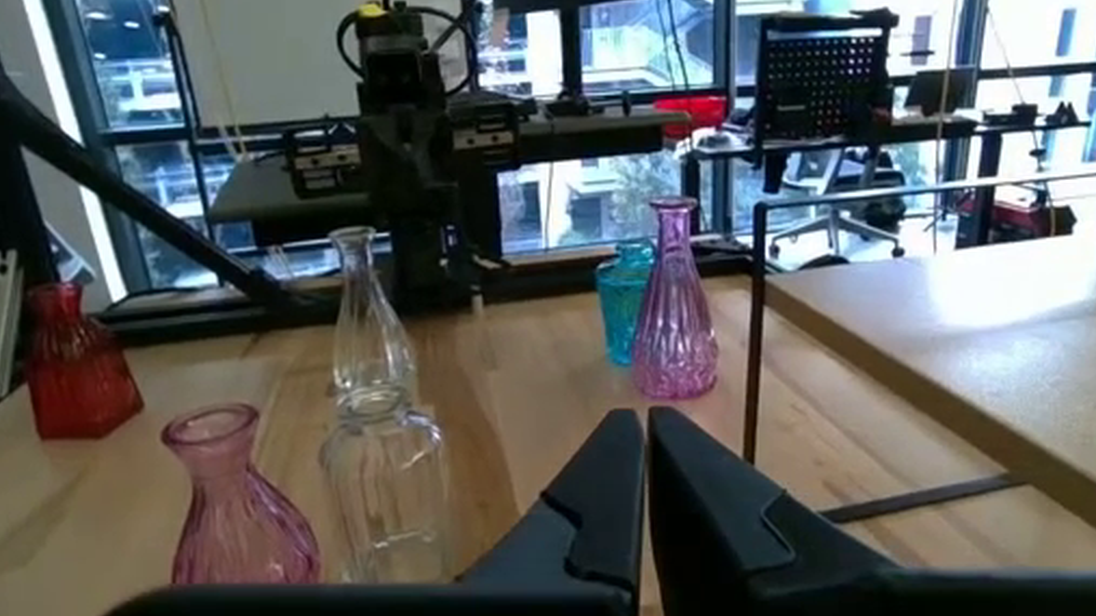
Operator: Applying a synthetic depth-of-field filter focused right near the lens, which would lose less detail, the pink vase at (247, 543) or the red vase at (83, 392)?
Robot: The pink vase
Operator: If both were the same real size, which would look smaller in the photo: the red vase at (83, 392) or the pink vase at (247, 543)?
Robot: The red vase
